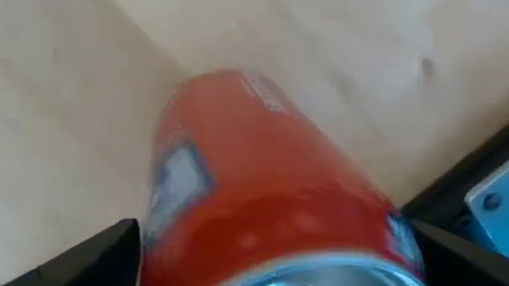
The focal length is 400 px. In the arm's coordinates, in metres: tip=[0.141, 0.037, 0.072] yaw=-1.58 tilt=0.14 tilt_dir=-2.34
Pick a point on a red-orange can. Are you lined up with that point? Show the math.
Red-orange can: at (261, 221)
Going straight down, the gripper lands at: (275, 238)
Error right in the picture ~ -0.009 m
Error up in the picture ~ 0.023 m
Picture right, in the arm's axes = (cos(yaw), sin(yaw)) = (cos(-1.58), sin(-1.58)) = (-0.009, -1.000)
Picture up, in the arm's axes = (-sin(yaw), cos(yaw)) = (1.000, -0.009)
Move = error right * picture right + error up * picture up = -0.009 * (-0.009, -1.000) + 0.023 * (1.000, -0.009) = (0.023, 0.009) m
New position = tip + move = (0.141, 0.037) + (0.023, 0.009) = (0.164, 0.046) m
Distance to move = sqrt(0.023**2 + 0.009**2) = 0.025 m
Lined up (within 0.02 m)? 0.025 >= 0.02, so no
